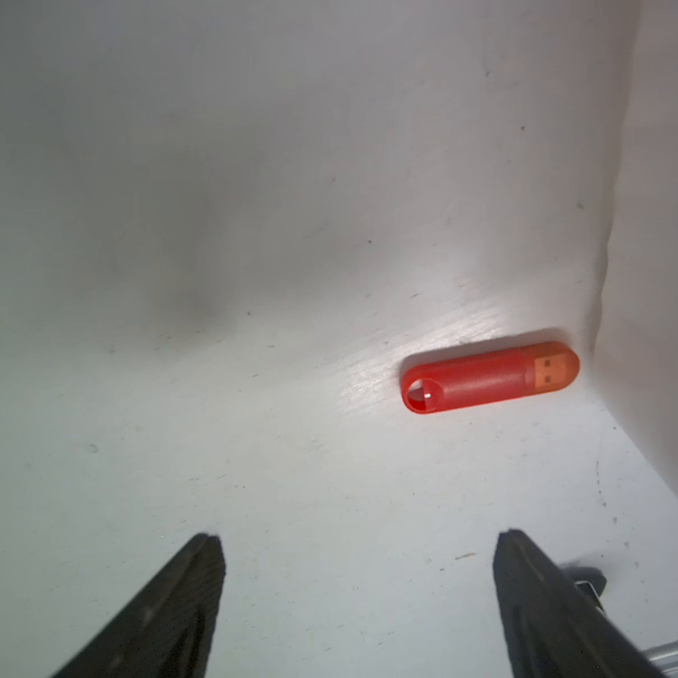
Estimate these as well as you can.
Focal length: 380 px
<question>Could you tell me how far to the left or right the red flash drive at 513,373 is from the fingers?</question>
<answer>Right 5.3 cm</answer>
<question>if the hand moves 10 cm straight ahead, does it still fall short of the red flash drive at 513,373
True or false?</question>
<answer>False</answer>
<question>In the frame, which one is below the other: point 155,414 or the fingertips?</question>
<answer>The fingertips</answer>
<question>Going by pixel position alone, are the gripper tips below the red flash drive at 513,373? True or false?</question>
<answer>True</answer>
